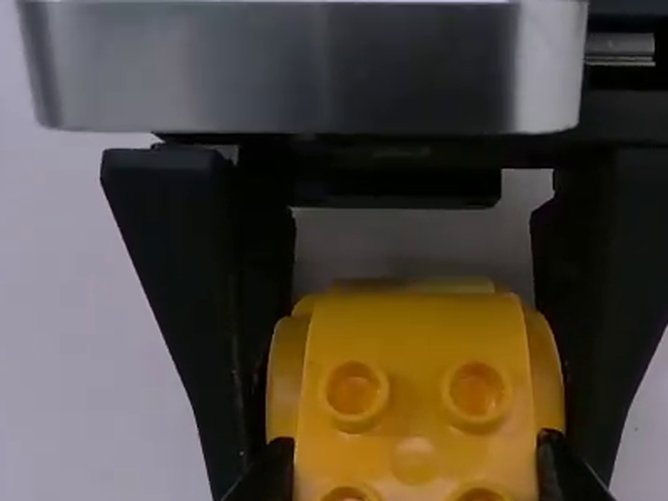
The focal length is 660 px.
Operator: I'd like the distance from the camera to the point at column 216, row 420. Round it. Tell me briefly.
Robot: That's 12 cm.
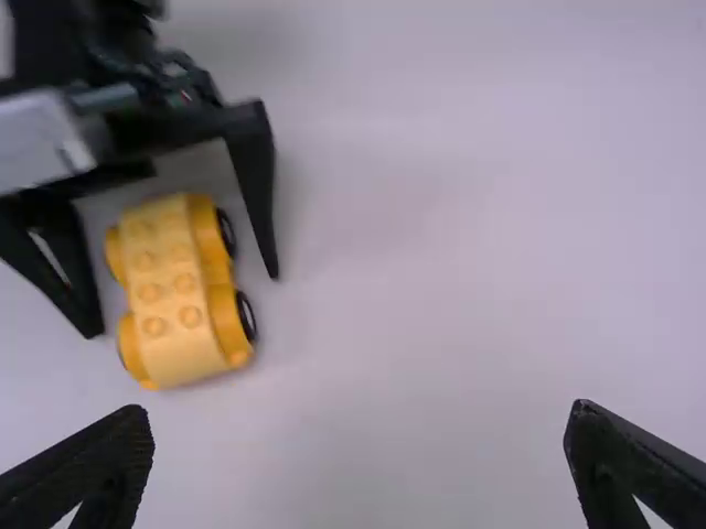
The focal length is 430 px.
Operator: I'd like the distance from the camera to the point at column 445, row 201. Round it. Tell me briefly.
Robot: That's 26 cm.
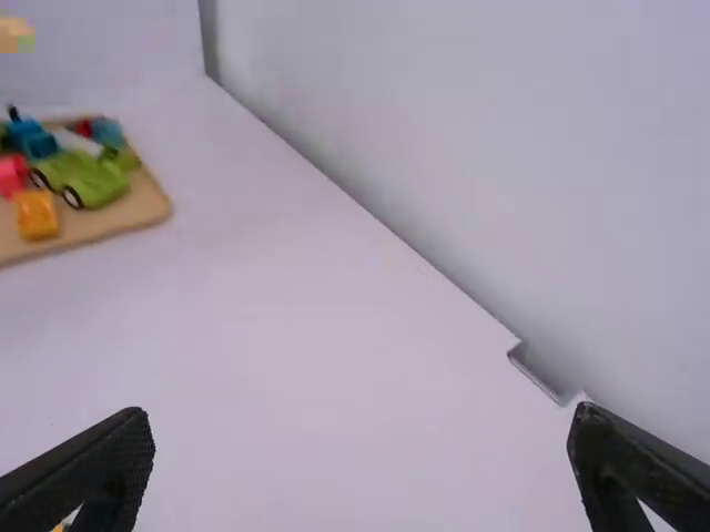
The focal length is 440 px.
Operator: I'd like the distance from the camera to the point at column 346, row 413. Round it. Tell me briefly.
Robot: That's 34 cm.
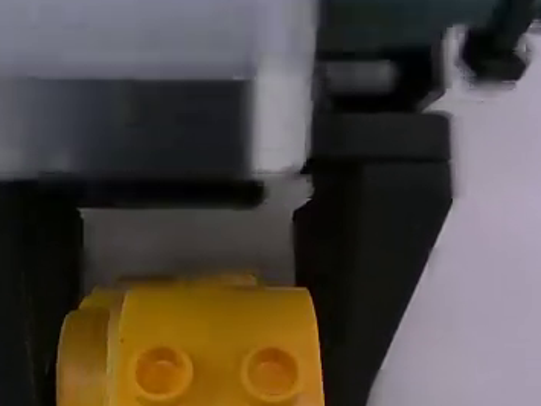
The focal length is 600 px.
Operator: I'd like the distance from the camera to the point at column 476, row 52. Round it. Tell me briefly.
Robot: That's 9 cm.
